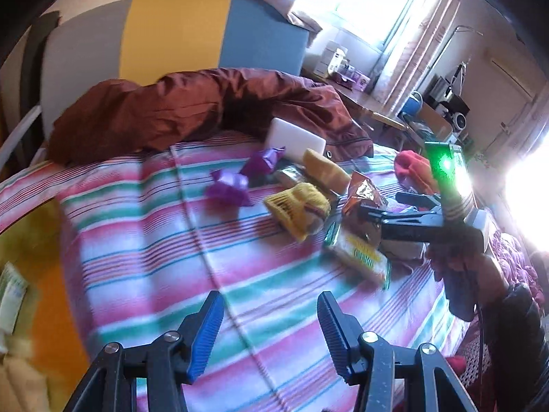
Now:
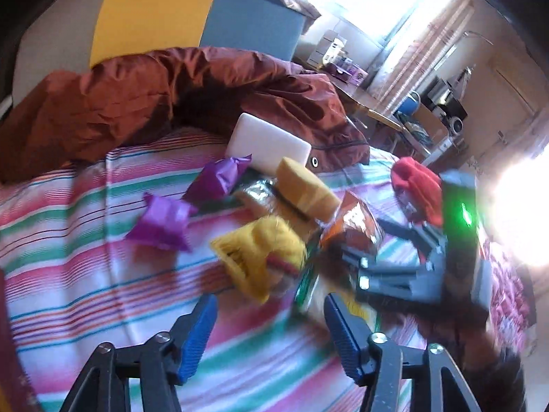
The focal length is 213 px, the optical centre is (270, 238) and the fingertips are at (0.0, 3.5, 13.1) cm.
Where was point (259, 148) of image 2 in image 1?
[289, 142]
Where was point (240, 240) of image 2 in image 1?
[286, 196]
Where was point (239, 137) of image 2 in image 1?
[273, 135]
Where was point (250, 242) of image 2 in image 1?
[292, 196]
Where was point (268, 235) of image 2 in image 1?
[303, 192]
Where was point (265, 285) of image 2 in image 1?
[304, 226]
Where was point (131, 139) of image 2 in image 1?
[189, 137]
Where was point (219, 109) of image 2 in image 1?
[254, 116]
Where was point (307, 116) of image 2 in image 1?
[320, 120]
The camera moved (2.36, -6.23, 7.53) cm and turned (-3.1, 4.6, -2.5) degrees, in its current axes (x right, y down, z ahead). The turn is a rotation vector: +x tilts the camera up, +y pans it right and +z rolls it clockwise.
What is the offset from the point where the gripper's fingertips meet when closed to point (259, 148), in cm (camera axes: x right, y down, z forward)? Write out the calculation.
Match in image 1: (289, 142)
Lens distortion: too large to triangulate
Estimated depth: about 22.0 cm
Right of the camera: about -1.1 cm
Down from the camera: about -10.0 cm
Offset = (right, down, depth) - fingertips = (-1.1, -10.0, 22.0) - (0.0, 3.5, 13.1) = (-1.1, -13.5, 8.9) cm
Between the fingers? no
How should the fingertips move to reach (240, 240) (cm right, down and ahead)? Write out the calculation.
Match in image 1: (286, 196)
Lens distortion: small
Corrected for the turn = (286, 196) rotated by (3.1, -4.6, 2.5) degrees = (271, 184)
Shift in y = 184 - 240 = -56 px
Pixels from centre = 184 - 238 = -54 px
Depth = (focal length * move down - pixels from centre * move ahead) / shift = (213 * (-6.23) - (-54) * 7.53) / (-56) = (-1326.99 - (-406.62)) / (-56) = -920.37 / (-56) = 16.4 cm
Right of the camera = (x - centre x) * depth / focal length = (240 - 270) * 16.4 / 213 = -2.3 cm
Down from the camera = (y - centre y) * depth / focal length = (240 - 238) * 16.4 / 213 = 0.2 cm
Offset = (right, down, depth) - fingertips = (-2.3, 0.2, 16.4) - (0.0, 3.5, 13.1) = (-2.3, -3.3, 3.3) cm
Between the fingers? no
